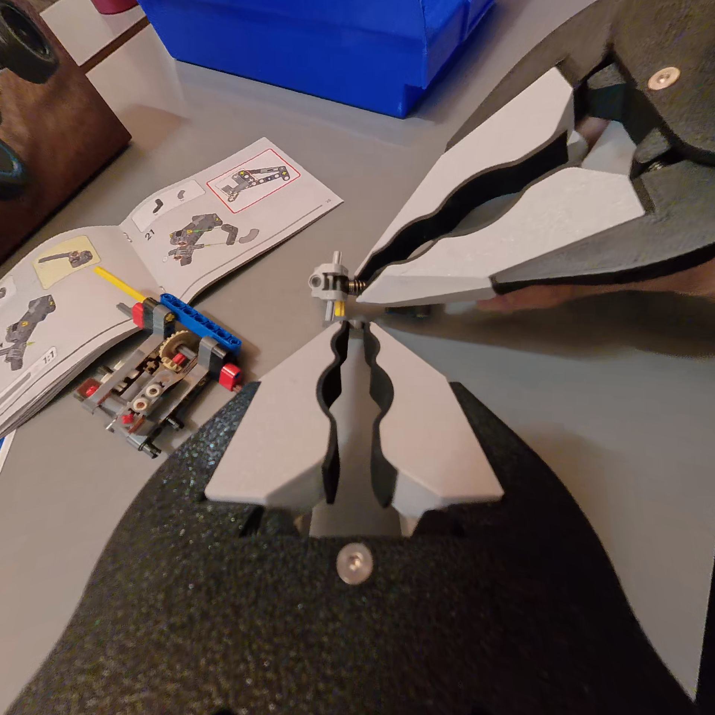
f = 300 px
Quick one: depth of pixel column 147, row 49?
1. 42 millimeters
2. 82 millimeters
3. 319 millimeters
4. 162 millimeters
3
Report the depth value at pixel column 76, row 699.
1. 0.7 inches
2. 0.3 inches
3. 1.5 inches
3
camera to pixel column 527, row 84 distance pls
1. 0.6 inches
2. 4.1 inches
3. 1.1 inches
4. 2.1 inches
2
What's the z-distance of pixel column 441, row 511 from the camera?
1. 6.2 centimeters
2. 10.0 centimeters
1
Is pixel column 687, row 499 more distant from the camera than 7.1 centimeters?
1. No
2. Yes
2
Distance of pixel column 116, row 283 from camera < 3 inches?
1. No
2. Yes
1
